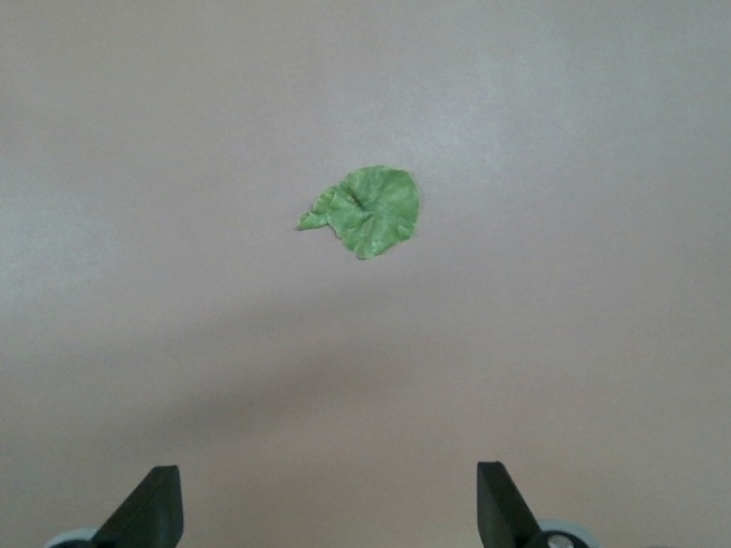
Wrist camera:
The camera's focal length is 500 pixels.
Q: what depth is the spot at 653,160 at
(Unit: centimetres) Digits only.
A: 59
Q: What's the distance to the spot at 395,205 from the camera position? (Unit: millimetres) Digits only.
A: 602
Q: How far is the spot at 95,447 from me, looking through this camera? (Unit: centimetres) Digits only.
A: 65
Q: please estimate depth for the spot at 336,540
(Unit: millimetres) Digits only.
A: 662
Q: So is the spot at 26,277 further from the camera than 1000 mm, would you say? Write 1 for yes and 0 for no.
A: 0
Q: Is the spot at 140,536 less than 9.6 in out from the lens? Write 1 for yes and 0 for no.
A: 1
